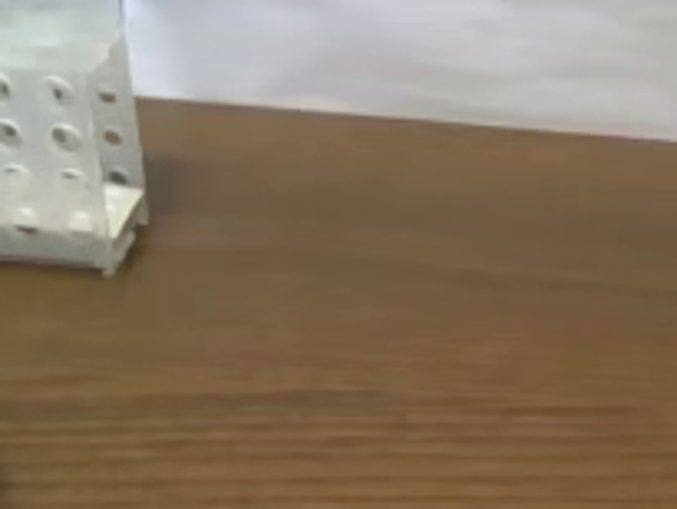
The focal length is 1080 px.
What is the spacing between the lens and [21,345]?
44.5 cm

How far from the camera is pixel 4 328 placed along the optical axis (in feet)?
1.490

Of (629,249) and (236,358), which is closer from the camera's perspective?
(236,358)

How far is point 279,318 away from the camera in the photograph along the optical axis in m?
0.456

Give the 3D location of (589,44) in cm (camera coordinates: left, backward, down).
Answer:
(-13.9, -59.6, -11.8)

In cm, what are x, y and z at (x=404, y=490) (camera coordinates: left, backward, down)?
(-2.2, -36.2, 7.9)

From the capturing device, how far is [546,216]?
20.91 inches

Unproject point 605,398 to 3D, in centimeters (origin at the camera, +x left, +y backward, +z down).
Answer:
(-10.1, -40.2, 5.5)

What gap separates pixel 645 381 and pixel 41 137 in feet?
0.834

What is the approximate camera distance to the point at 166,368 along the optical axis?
42.8cm

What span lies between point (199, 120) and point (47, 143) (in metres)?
0.167

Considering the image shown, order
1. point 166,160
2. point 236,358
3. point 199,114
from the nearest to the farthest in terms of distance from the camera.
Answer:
point 236,358, point 166,160, point 199,114

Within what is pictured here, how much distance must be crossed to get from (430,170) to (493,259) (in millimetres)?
96

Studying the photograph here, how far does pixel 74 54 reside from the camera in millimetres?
465

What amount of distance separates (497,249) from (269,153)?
5.72 inches

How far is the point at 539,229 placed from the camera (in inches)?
20.37

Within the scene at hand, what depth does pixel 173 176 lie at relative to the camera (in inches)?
22.30

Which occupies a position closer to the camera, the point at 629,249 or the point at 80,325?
the point at 80,325

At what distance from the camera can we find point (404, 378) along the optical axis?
1.367 ft

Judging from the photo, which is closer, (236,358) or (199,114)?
(236,358)

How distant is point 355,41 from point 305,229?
0.149 meters

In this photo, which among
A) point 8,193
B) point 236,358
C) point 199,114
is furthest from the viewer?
point 199,114

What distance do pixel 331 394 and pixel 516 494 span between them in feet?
0.278
